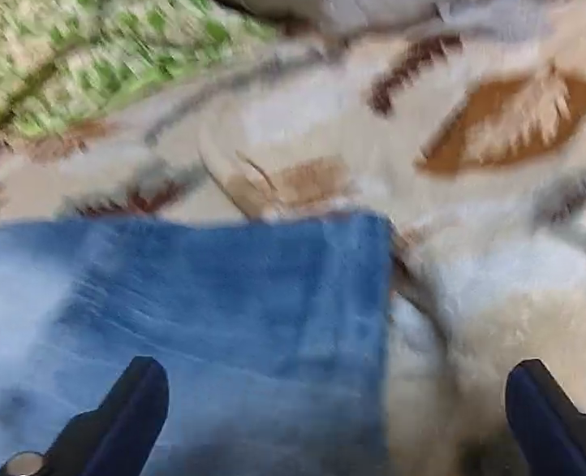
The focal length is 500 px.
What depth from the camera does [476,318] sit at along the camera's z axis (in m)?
0.150

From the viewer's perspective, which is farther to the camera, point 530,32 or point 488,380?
point 530,32

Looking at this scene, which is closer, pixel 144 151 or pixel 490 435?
pixel 490 435

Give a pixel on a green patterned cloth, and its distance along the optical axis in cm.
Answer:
(40, 58), 52.1 cm

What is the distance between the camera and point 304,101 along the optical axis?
0.394m

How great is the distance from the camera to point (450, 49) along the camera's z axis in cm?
38.5

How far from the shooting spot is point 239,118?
405mm

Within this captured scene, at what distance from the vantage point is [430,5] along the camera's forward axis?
0.394 metres

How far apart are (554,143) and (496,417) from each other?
20.3 cm

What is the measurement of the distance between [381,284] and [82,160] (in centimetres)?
35.4

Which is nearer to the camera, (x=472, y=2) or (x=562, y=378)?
(x=562, y=378)

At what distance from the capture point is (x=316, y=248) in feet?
0.700

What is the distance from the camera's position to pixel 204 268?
0.732 ft

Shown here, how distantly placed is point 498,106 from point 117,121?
37.2 cm

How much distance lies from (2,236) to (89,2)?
0.396 metres

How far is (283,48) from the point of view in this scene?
491 mm

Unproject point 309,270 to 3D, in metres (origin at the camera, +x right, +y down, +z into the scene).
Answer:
(0.007, 0.013, 0.209)

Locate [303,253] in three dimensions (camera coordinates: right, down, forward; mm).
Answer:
(4, 6, 214)

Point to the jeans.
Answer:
[203,343]
